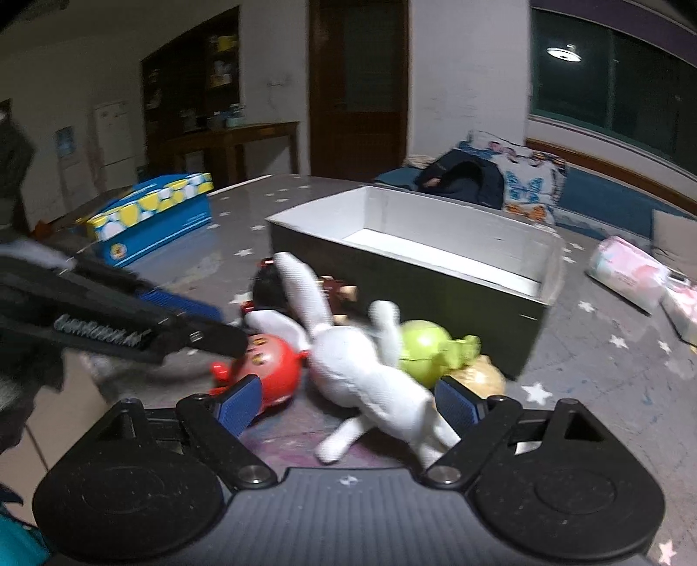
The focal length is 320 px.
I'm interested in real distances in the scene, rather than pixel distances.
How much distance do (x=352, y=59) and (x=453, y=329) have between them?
2644mm

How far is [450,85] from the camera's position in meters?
1.66

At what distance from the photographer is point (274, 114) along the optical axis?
2416 millimetres

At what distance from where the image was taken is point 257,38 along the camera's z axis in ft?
6.82

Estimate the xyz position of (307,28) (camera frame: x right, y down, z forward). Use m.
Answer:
(-0.321, -2.123, 1.838)

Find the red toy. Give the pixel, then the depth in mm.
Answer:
[269,366], 202 mm

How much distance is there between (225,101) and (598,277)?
11.332 ft

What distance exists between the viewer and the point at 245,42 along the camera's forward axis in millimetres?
2144

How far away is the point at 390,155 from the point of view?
228.0 centimetres

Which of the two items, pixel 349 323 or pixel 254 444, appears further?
pixel 349 323

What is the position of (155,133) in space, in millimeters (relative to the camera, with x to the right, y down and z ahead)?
(-2619, -2274, 3366)

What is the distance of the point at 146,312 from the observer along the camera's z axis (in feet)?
0.39

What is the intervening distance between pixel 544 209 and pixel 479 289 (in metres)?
1.55

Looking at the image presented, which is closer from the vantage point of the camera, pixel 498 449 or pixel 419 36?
pixel 498 449

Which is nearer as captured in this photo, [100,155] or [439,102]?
[439,102]

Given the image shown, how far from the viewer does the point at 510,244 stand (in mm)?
361

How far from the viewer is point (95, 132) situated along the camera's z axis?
8.595 ft

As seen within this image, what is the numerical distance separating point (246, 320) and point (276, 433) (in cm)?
11.6

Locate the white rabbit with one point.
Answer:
[370,374]
